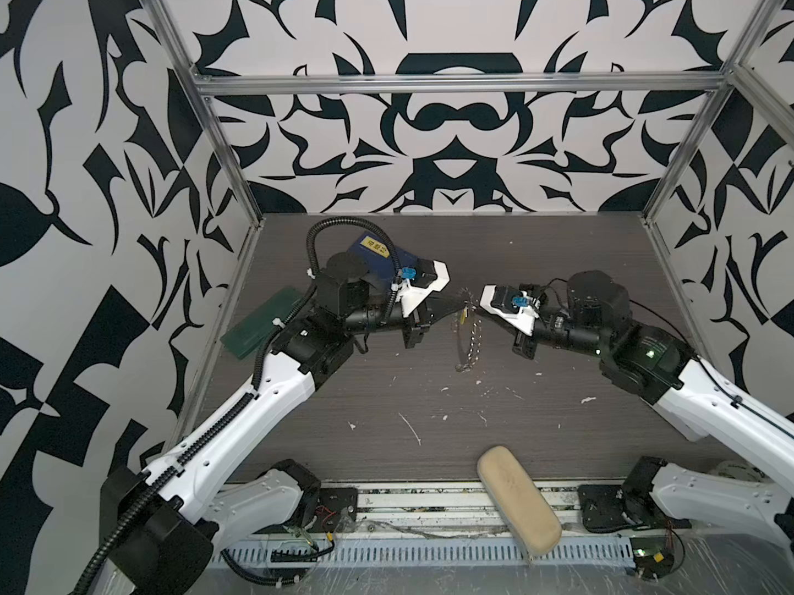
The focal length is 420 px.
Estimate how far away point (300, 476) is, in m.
0.66
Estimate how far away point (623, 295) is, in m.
0.49
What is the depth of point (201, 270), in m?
1.00
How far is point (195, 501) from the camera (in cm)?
41.0
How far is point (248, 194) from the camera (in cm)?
118.3
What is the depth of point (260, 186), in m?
1.19
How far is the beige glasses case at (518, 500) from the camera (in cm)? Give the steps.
Real size ≈ 7.6 cm
Edges: (500, 511), (537, 488)
Size in the image = √((537 - 500)² + (511 - 488)²) = 44 px
Distance = focal length · real size / size in the image = 420 · 7.6 / 44 = 72.5 cm
